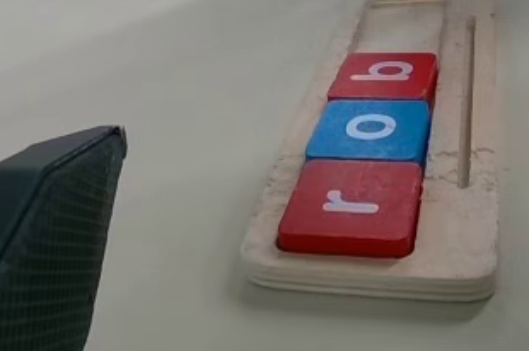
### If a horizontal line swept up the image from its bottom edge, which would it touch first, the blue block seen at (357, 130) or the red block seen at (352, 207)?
the red block

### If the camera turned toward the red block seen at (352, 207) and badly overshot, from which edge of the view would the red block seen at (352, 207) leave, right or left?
left

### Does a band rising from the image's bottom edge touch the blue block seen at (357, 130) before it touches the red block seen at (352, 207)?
no

